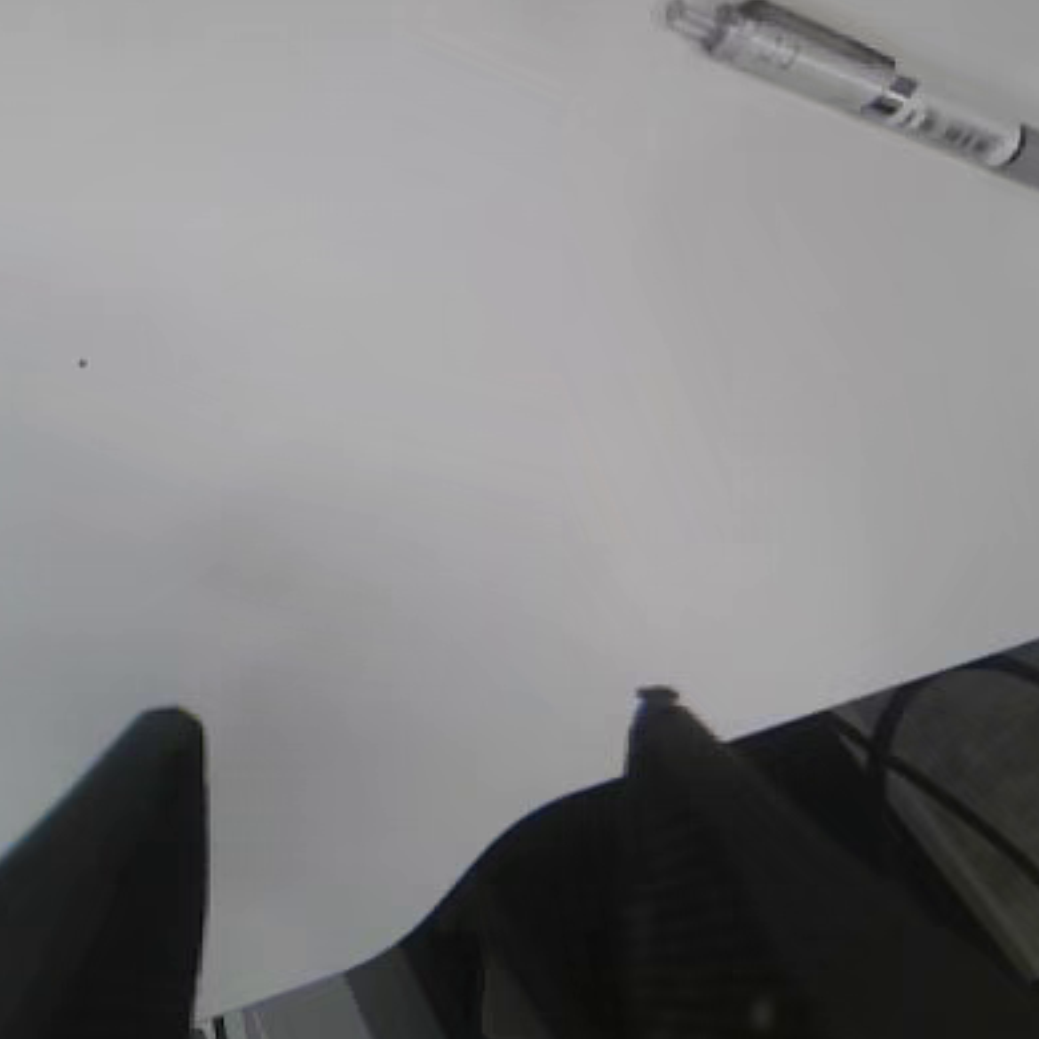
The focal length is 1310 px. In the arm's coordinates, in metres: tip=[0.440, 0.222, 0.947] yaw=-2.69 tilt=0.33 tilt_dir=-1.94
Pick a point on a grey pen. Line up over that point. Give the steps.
Grey pen: at (768, 41)
Where the gripper would land: (212, 485)
Offset right in the image: about 0.127 m
Offset up in the image: about 0.099 m
Image right, in the arm's axes = (cos(yaw), sin(yaw)) = (cos(-2.69), sin(-2.69)) = (-0.900, -0.436)
Image up, in the arm's axes = (-sin(yaw), cos(yaw)) = (0.436, -0.900)
Move = offset right * image right + offset up * image up = 0.127 * (-0.900, -0.436) + 0.099 * (0.436, -0.900) = (-0.071, -0.144) m
Target = tip + move = (0.440, 0.222) + (-0.071, -0.144) = (0.369, 0.078) m
Length of the move = sqrt((-0.071)^2 + (-0.144)^2) = 0.161 m
Lined up before the move (within 0.02 m)? 0.161 >= 0.02, so no
